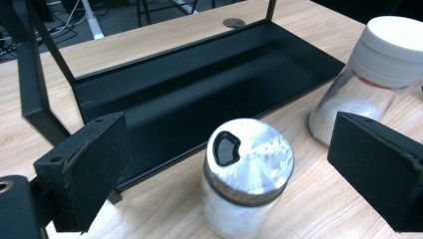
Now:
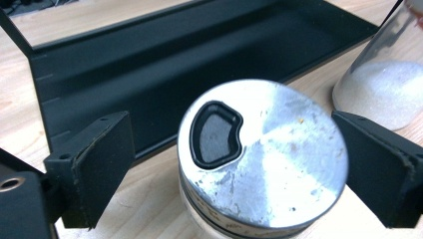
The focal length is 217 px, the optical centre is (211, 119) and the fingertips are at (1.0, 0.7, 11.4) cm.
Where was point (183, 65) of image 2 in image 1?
[194, 94]
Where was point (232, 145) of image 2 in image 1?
[234, 155]
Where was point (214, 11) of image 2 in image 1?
[218, 49]
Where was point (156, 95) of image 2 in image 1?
[174, 118]
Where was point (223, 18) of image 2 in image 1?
[225, 55]
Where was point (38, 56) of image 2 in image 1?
[80, 85]
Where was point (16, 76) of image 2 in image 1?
[62, 100]
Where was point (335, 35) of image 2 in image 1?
[313, 72]
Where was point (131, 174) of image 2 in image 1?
[156, 178]
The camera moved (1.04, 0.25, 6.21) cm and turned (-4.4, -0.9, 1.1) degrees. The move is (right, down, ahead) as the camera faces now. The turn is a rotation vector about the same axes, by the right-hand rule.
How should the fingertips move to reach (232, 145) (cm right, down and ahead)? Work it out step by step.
In image 1: (234, 155)
Lens distortion: small
With the camera's turn undone = (234, 155) rotated by (4.4, 0.9, -1.1) degrees = (238, 138)
Parallax in y = 138 - 145 = -7 px, too small to triangulate
Estimated depth ≈ 8.7 cm
Right of the camera = (x - centre x) × depth / focal length = (232 - 211) × 8.7 / 217 = 0.8 cm
Down from the camera = (y - centre y) × depth / focal length = (145 - 119) × 8.7 / 217 = 1.0 cm
Offset = (right, down, depth) - fingertips = (0.8, 1.0, 8.7) - (1.0, 0.7, 11.4) = (-0.2, 0.3, -2.7) cm
Between the fingers? maybe
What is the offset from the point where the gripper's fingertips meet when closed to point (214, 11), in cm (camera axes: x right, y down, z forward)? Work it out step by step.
In image 1: (218, 49)
Lens distortion: small
With the camera's turn undone = (218, 49) rotated by (4.4, 0.9, -1.1) degrees = (220, 30)
Parallax in y = 30 - 11 = 19 px
Pixels from centre = 30 - 119 = -89 px
Depth = (focal length × move down - pixels from centre × move ahead) / parallax = (217 × 0.25 - (-89) × 6.21) / 19 = (54.25 - (-552.69)) / 19 = 606.94 / 19 = 31.9 cm
Right of the camera ≈ 0.5 cm
Down from the camera ≈ -16.1 cm
Offset = (right, down, depth) - fingertips = (0.5, -16.1, 31.9) - (1.0, 0.7, 11.4) = (-0.5, -16.8, 20.5) cm
Between the fingers? no
